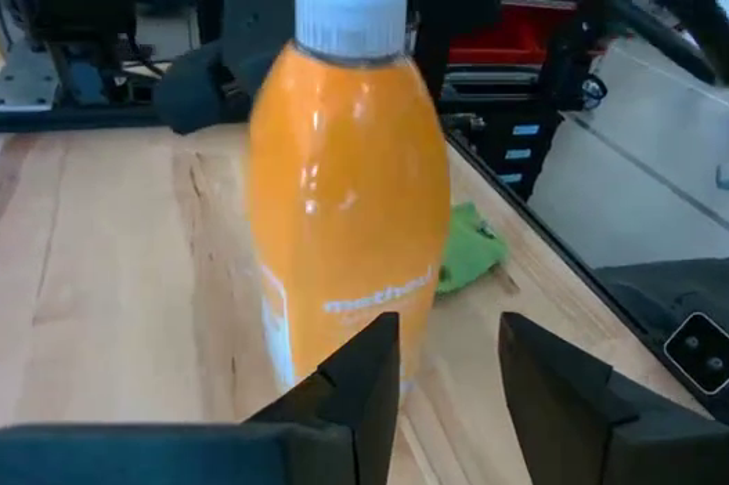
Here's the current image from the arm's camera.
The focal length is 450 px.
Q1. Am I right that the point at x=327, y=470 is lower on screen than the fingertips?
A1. Yes

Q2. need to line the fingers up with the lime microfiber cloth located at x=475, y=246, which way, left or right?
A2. Right

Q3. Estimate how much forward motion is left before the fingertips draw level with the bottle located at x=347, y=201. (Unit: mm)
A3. ~39 millimetres

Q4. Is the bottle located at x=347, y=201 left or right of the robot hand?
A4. Left

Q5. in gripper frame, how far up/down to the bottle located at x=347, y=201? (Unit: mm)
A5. Up 23 millimetres

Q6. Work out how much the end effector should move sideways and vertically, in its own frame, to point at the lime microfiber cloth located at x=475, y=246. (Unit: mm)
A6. Right 44 millimetres; down 68 millimetres

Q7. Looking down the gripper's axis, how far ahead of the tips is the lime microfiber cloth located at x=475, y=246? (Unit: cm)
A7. ~25.9 centimetres

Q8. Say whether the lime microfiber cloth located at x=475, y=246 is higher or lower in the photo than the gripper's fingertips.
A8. Higher

